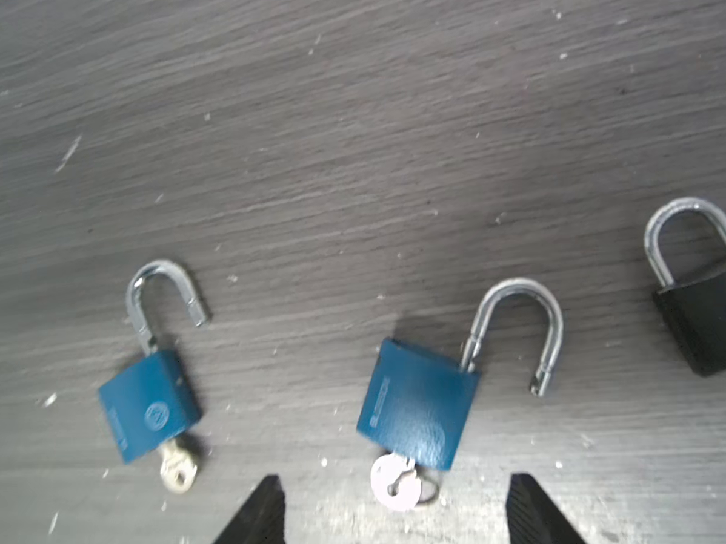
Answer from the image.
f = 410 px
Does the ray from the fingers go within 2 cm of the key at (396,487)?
No
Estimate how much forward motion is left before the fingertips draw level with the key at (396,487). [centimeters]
4.0 cm
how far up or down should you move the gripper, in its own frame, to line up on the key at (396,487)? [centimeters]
Down by 5.2 cm
